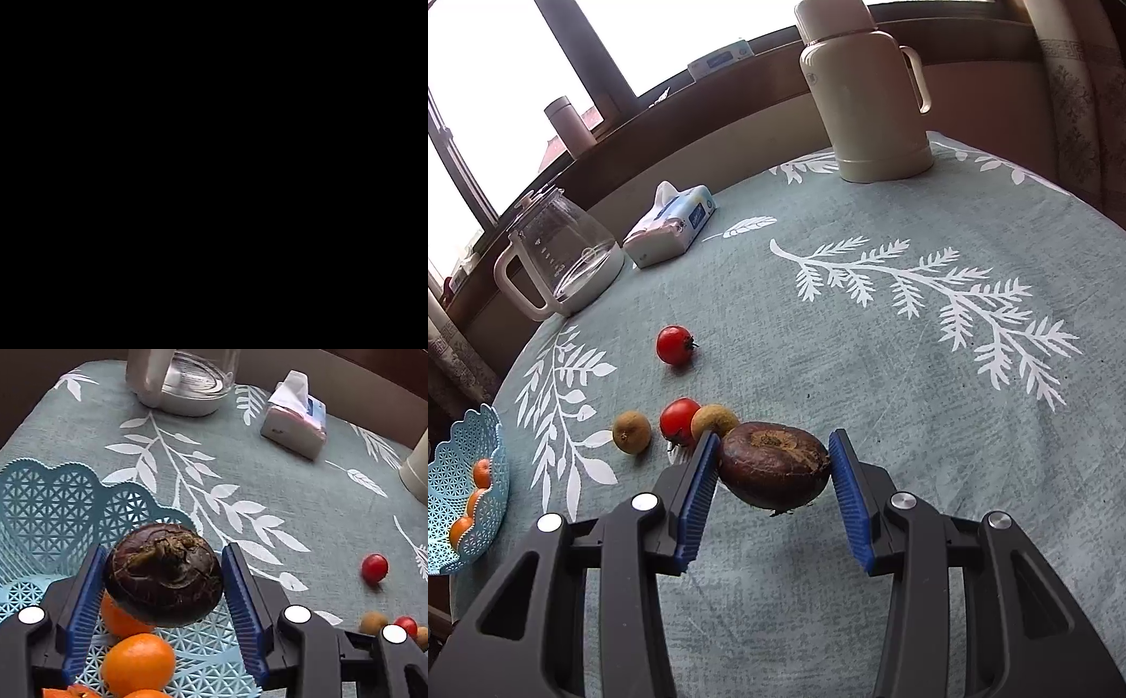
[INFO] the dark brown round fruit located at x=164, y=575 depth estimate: 0.102 m
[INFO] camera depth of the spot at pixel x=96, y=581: 0.103 m
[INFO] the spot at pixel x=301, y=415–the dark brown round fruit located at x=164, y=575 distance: 0.395 m
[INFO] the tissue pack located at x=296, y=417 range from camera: 0.435 m
